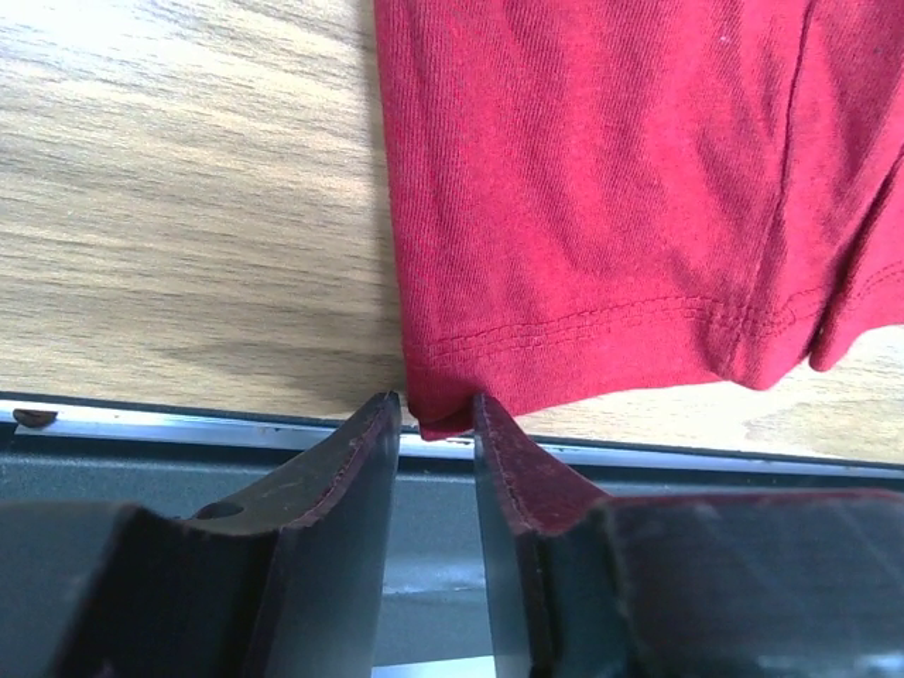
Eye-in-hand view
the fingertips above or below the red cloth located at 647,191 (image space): below
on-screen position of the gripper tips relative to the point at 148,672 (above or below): above
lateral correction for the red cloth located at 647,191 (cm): 4.9 to the right
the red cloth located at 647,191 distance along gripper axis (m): 0.024
